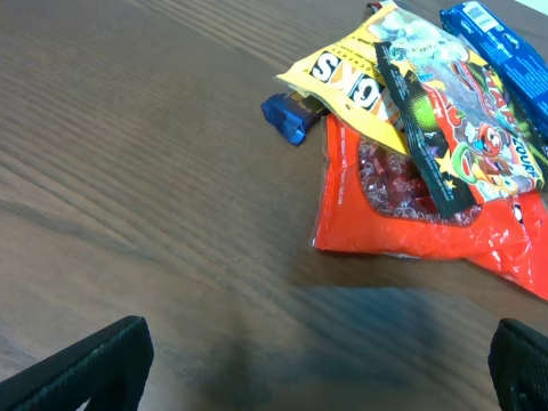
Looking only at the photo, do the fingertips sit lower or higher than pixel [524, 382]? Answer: higher
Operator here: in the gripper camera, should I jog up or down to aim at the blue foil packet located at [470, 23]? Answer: up
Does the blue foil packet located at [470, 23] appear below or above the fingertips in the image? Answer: above
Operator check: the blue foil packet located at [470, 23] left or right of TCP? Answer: right
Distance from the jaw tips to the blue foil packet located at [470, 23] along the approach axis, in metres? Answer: about 0.323 m
